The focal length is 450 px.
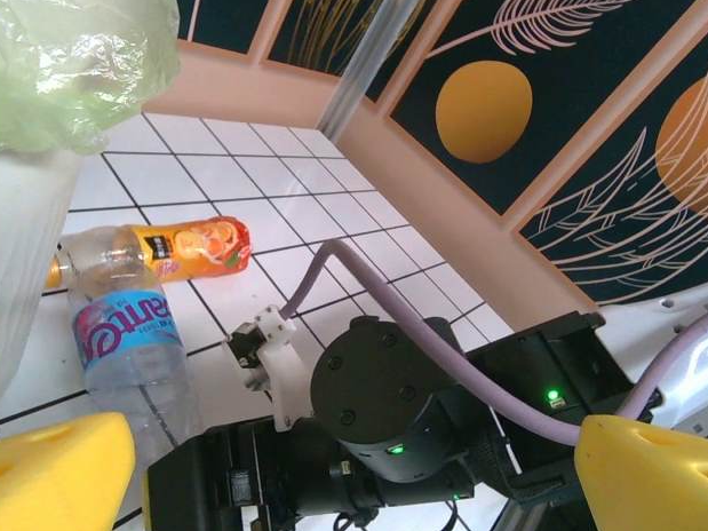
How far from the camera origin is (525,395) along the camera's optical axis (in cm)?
22.6

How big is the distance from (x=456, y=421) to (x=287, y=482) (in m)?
0.111

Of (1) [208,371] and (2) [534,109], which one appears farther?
(2) [534,109]

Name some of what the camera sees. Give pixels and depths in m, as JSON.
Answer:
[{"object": "blue-label bottle", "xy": [126, 349], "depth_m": 0.309}]

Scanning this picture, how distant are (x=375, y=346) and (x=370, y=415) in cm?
3.1

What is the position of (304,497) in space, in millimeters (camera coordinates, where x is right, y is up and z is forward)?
(-27, -129, 249)

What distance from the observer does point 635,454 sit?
0.076 meters

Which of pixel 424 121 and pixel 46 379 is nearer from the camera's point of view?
pixel 46 379

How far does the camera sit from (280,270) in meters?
0.567

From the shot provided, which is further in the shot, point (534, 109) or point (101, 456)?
point (534, 109)

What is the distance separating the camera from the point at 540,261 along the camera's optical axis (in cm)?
80.2

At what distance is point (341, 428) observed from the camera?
0.601 ft

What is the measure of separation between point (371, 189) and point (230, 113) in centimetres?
29.3

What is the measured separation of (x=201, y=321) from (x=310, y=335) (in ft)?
0.406

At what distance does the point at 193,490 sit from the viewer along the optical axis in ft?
0.778

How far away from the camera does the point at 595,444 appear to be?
0.087 metres

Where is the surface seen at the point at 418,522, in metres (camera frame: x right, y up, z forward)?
(0.059, -0.237, 0.412)

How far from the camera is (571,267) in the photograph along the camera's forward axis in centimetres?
77.4
